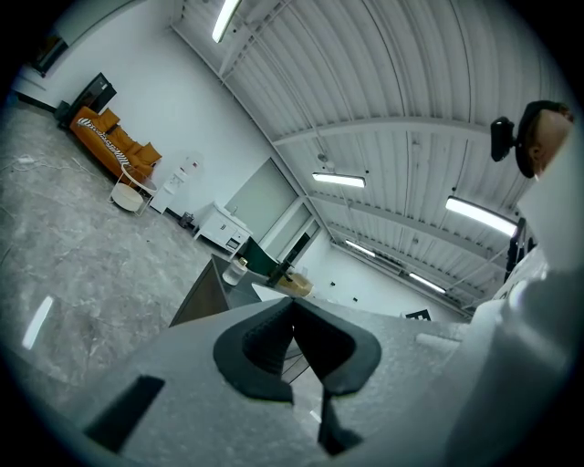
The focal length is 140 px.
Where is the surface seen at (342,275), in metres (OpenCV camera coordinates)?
(2.050, 1.854, 5.348)

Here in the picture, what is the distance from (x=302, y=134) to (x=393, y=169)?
1.681 meters

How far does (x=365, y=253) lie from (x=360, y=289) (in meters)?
1.432

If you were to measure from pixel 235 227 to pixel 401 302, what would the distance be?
5.874 meters

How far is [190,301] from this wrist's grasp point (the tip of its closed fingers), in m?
0.694

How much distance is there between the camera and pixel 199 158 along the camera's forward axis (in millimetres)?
2219

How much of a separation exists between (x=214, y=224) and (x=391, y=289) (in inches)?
233.49

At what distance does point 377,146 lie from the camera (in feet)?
5.530

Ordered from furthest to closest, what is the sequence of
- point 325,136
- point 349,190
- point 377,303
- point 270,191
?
point 377,303, point 270,191, point 349,190, point 325,136

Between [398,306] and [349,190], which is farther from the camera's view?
[398,306]

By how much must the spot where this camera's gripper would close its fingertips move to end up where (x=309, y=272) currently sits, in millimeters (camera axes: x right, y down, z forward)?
(709, 1737, 5561)

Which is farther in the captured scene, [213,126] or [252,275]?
[213,126]

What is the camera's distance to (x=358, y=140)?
181.3 cm

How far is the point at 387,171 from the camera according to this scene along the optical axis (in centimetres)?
192.5

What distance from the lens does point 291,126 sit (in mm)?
2434

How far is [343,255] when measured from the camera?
570.9 centimetres

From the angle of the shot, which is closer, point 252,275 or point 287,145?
point 252,275

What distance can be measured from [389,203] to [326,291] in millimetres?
4233

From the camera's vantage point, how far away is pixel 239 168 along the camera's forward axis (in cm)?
292.9

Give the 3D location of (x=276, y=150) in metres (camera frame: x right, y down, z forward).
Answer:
(-0.445, -2.124, 3.332)

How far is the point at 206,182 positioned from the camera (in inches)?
101.72

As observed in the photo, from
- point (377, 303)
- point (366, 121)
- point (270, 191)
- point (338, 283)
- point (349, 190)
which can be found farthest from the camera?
point (338, 283)

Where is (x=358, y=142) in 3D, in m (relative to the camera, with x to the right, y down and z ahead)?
(1.035, -1.390, 1.853)

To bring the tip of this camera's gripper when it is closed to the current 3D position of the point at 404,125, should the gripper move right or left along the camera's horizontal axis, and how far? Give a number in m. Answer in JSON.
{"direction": "right", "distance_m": 1.191}

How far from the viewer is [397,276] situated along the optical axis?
418.1 cm

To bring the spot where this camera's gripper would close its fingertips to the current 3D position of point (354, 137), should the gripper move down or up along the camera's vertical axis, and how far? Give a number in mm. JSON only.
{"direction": "up", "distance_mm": 1523}

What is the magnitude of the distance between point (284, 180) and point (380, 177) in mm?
2631
